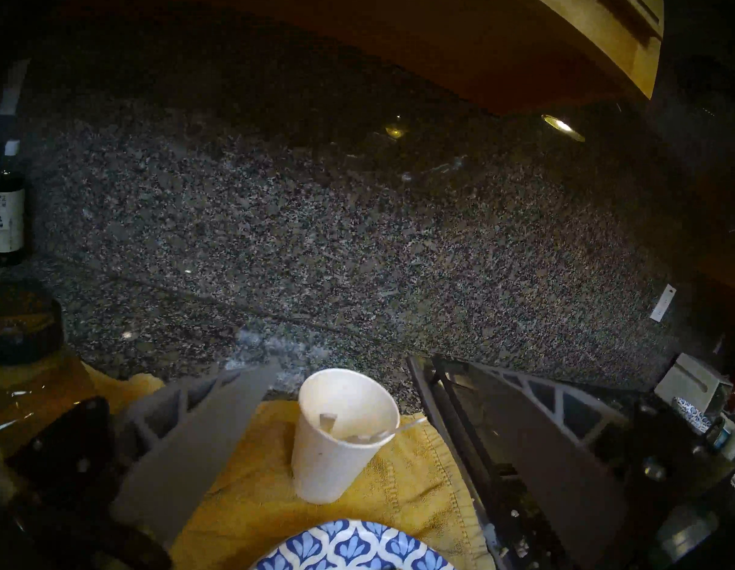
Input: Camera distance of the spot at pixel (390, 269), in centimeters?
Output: 53.4 cm
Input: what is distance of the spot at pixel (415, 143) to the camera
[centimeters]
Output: 45.6 cm
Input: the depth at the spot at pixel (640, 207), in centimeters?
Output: 57.1 cm
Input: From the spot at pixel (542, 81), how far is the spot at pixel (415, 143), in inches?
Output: 8.0 in
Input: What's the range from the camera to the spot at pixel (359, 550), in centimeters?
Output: 19.9 cm
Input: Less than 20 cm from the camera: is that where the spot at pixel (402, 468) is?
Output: no
